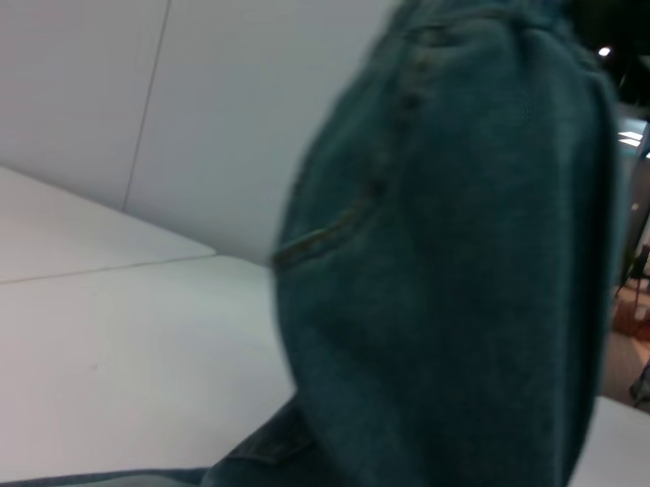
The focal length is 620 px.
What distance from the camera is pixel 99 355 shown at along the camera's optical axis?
422mm

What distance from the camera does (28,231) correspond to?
0.668 metres

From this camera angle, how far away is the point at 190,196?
2.894ft

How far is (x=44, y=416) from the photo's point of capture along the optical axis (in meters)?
0.334

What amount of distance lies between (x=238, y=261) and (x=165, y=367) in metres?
0.367

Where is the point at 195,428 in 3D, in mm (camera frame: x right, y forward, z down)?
(-72, 364, 107)

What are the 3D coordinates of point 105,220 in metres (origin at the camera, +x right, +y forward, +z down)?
(-0.280, 0.816, -0.035)

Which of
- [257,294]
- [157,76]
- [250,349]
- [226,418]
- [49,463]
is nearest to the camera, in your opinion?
[49,463]

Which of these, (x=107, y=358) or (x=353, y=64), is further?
(x=353, y=64)

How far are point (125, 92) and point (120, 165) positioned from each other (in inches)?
4.18

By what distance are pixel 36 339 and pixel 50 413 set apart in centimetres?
9.9

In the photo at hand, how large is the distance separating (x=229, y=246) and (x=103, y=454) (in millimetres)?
561

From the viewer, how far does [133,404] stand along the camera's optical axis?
0.372 metres

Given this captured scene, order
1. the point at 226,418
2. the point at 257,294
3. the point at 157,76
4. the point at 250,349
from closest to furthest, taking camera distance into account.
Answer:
the point at 226,418 < the point at 250,349 < the point at 257,294 < the point at 157,76

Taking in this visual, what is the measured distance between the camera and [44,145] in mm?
964

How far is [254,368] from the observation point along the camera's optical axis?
0.470 metres

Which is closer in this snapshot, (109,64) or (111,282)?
(111,282)

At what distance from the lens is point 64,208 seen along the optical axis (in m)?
0.820

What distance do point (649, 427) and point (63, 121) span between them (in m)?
0.865

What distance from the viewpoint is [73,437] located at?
0.323m

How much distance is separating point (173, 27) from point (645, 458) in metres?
0.763

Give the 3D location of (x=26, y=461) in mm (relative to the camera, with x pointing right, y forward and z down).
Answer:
(-137, 294, 101)
